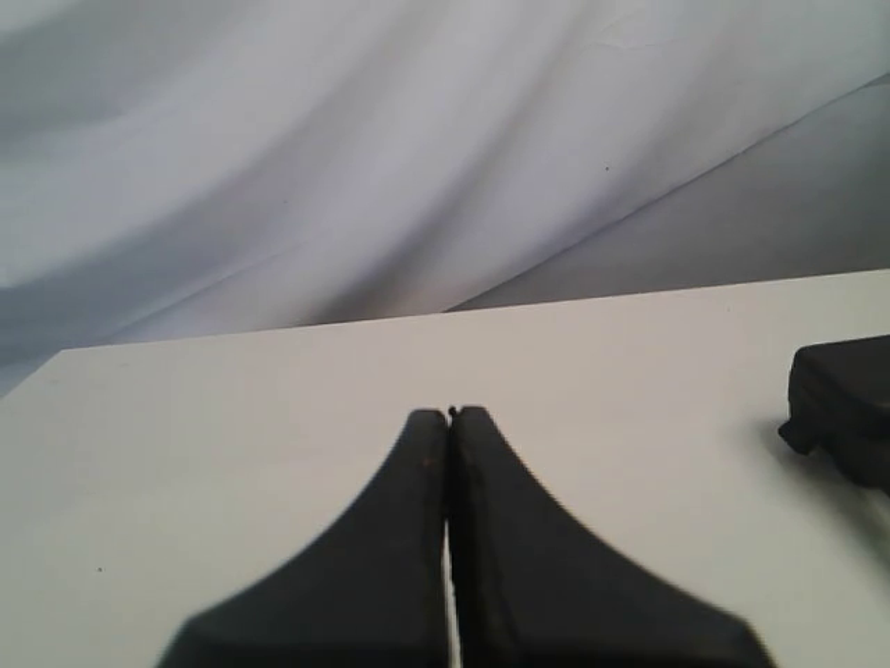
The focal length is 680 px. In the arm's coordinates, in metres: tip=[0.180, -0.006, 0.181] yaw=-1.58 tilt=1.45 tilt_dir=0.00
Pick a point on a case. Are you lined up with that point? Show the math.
Case: at (847, 404)
Going straight down, the gripper lands: below the image
Error right in the image: about 0.215 m
Error up in the image: about 0.238 m
Image right, in the arm's axes = (cos(yaw), sin(yaw)) = (cos(-1.58), sin(-1.58)) = (-0.009, -1.000)
Image up, in the arm's axes = (-sin(yaw), cos(yaw)) = (1.000, -0.009)
Move = error right * image right + error up * image up = 0.215 * (-0.009, -1.000) + 0.238 * (1.000, -0.009) = (0.236, -0.217) m
Goal = tip + move = (0.180, -0.006) + (0.236, -0.217) = (0.416, -0.223) m
Distance to move = sqrt(0.236^2 + (-0.217)^2) = 0.321 m
Lined up (within 0.02 m)? 0.321 >= 0.02, so no
